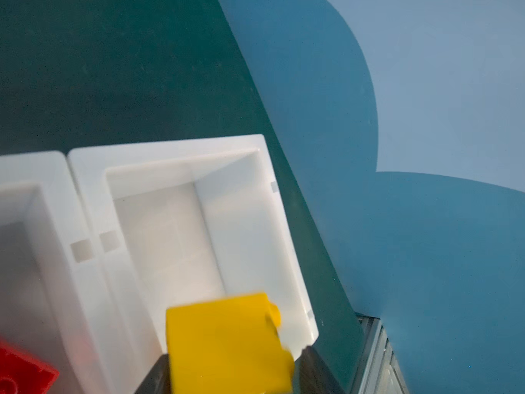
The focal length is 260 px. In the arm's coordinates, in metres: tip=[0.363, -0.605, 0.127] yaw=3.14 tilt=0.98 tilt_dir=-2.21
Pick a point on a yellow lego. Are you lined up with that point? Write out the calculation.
Yellow lego: at (221, 362)
Spot straight below the gripper: (231, 362)
Error right in the picture ≈ -0.008 m
Error up in the picture ≈ 0.002 m
Picture right, in the arm's axes = (cos(yaw), sin(yaw)) = (cos(3.14), sin(3.14)) = (-1.000, 0.002)
Picture up, in the arm's axes = (-sin(yaw), cos(yaw)) = (-0.002, -1.000)
Move = error right × picture right + error up × picture up = -0.008 × (-1.000, 0.002) + 0.002 × (-0.002, -1.000) = (0.008, -0.002) m
Goal = tip + move = (0.363, -0.605) + (0.008, -0.002) = (0.371, -0.607) m
Distance to move = √(0.008² + (-0.002)²) = 0.008 m
Lined up (within 0.02 m)? 0.008 < 0.02, so yes
